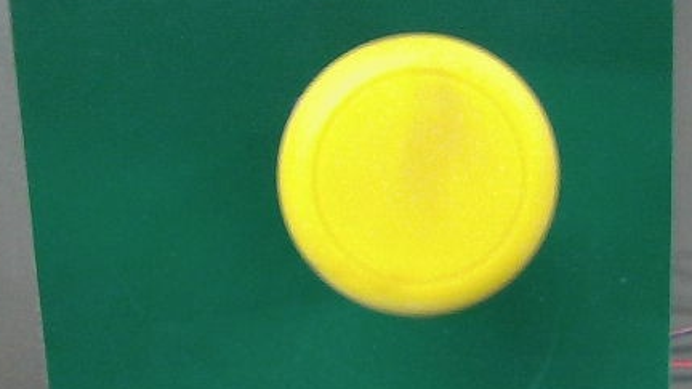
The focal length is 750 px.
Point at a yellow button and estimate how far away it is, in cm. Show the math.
Pixel: (418, 160)
Edges: (418, 34), (418, 314)
Size in the image = 314 - 34 = 280 px
Actual size ≈ 5.2 cm
Distance from the camera = focal length * actual size / size in the image = 750 * 5.2 / 280 = 13.9 cm
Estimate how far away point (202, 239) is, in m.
0.17
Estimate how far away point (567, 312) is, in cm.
17.8
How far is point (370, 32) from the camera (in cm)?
16.9
